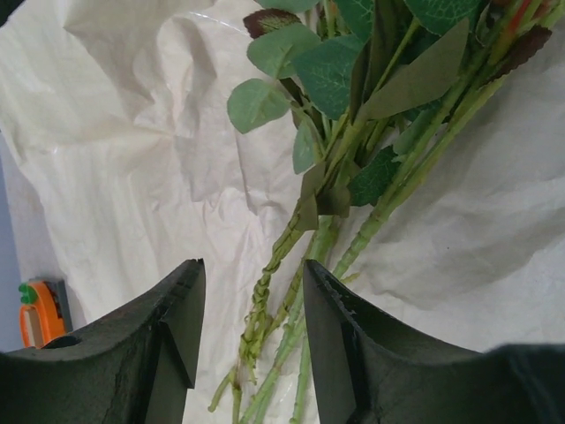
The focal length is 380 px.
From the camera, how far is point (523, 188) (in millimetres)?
147

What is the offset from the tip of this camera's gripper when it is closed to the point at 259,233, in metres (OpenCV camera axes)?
(-0.002, -0.008, 0.086)

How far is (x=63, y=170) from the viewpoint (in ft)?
1.105

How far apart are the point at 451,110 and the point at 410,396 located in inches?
4.56

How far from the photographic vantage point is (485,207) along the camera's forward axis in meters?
0.156

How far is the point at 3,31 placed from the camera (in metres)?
0.254

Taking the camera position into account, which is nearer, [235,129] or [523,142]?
[523,142]

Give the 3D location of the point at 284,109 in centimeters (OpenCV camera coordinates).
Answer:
(0.1, -5.7, 21.3)

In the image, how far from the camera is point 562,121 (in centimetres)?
13.8

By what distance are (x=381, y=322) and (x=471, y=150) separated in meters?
0.100

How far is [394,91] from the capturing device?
12.2 cm

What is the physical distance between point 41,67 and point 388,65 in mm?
251

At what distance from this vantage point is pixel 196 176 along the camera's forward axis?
0.815 feet

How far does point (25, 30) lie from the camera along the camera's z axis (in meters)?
0.239

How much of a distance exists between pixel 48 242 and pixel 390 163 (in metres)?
0.511

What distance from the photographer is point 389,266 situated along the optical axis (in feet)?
0.604

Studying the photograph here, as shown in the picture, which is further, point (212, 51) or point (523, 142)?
point (212, 51)

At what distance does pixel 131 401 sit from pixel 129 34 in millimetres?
223

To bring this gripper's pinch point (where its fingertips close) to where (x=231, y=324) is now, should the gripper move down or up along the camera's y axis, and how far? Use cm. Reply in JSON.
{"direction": "down", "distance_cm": 5.8}

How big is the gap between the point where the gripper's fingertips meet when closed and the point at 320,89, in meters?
0.074

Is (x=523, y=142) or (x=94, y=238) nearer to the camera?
(x=523, y=142)

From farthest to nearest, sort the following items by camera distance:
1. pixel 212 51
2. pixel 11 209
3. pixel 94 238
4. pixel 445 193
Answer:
pixel 11 209 → pixel 94 238 → pixel 212 51 → pixel 445 193

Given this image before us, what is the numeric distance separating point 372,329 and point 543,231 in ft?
0.327

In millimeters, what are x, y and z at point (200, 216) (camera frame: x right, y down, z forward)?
(-55, 3, 253)

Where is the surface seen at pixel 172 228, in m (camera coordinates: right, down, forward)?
(-0.079, 0.012, 0.271)

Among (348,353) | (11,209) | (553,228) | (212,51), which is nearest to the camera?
(348,353)

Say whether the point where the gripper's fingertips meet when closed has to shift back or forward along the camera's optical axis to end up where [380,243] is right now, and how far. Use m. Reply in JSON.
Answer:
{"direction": "forward", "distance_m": 0.037}
